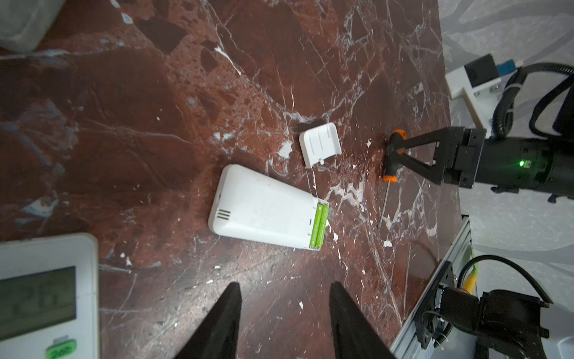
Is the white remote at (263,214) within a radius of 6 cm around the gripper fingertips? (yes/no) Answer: No
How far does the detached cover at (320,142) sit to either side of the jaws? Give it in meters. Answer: 0.042 m to the right
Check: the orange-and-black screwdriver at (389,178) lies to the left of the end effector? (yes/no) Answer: No
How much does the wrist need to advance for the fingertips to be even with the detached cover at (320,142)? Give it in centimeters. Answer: Roughly 16.0 cm
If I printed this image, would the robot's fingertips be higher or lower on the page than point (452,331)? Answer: Higher
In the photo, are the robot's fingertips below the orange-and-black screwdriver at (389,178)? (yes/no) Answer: Yes
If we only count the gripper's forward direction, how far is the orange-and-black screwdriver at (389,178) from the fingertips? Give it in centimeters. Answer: Roughly 21.7 cm
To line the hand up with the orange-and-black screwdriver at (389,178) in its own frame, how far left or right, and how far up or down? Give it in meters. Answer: 0.165 m to the right, 0.053 m down
